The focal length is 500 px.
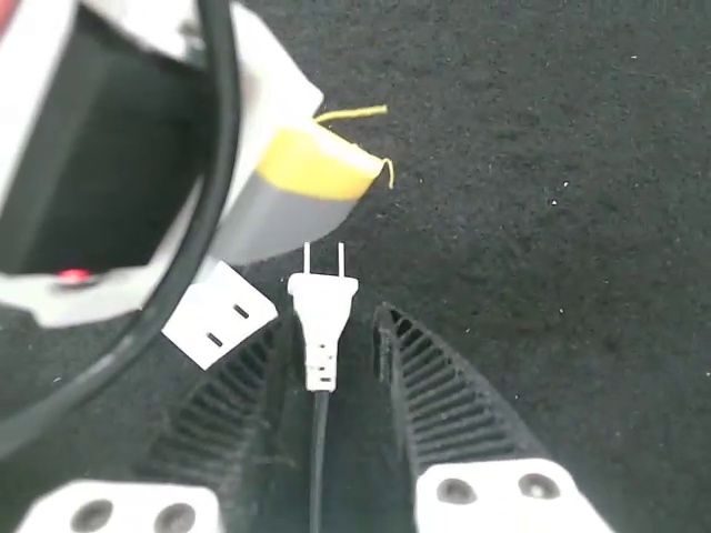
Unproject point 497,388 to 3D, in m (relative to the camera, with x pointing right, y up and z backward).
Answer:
(0.053, -0.046, -0.180)

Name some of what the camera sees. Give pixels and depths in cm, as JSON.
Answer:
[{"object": "white two-prong plug", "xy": [321, 317], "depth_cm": 12.7}, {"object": "loose white outlet socket", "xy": [219, 328], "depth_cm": 17.6}]

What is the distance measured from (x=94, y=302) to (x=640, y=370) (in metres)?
0.18

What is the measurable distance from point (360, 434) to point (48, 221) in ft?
0.43

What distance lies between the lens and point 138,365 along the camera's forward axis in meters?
0.18

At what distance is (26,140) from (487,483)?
8.0 cm

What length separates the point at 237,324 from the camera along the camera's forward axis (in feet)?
0.58

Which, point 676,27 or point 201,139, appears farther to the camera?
point 676,27

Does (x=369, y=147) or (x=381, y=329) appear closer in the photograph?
(x=381, y=329)

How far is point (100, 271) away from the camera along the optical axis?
0.08m

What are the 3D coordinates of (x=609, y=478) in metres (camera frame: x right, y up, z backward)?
(0.089, -0.075, -0.173)

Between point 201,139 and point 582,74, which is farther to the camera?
point 582,74

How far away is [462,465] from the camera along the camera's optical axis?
0.263ft

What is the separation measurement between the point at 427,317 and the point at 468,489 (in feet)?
0.36

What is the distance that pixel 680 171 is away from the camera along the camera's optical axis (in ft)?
0.70

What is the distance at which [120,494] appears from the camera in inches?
2.85

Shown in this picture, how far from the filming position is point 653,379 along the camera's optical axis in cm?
18.5

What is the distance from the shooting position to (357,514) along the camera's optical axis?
16.5 centimetres
